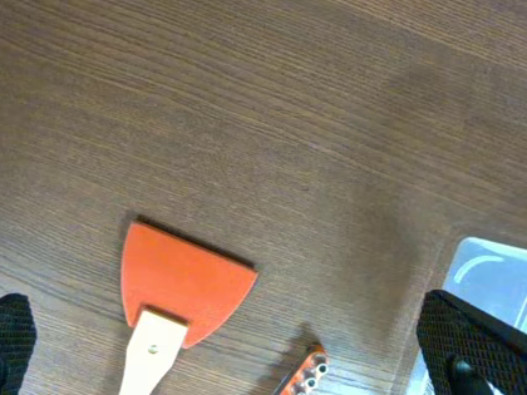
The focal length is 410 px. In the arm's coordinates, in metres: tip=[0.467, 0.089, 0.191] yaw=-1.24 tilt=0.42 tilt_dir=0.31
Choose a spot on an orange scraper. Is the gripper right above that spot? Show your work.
Orange scraper: pixel (187, 286)
Going straight down, the gripper lands at: (226, 206)
Gap right in the picture ≈ -0.027 m
Gap up in the picture ≈ -0.057 m
Picture right, in the arm's axes = (cos(yaw), sin(yaw)) = (cos(-1.24), sin(-1.24)) = (0.325, -0.946)
Picture up, in the arm's axes = (-sin(yaw), cos(yaw)) = (0.946, 0.325)
Move = gap right × picture right + gap up × picture up = -0.027 × (0.325, -0.946) + (-0.057) × (0.946, 0.325) = (-0.063, 0.007) m
Goal = tip + move = (0.467, 0.089) + (-0.063, 0.007) = (0.404, 0.096) m
Distance to move = √((-0.063)² + 0.007²) = 0.063 m
Lined up (within 0.02 m)? 0.063 ≥ 0.02, so no
